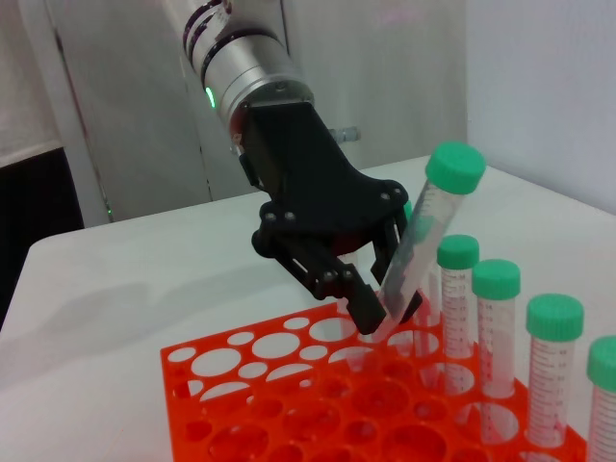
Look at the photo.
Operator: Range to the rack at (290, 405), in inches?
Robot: Looks like 13.0 in.
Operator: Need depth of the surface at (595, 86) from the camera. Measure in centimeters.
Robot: That's 60.4 cm.
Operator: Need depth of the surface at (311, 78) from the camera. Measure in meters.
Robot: Depth: 1.799 m.
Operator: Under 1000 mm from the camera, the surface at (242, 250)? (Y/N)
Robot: Y
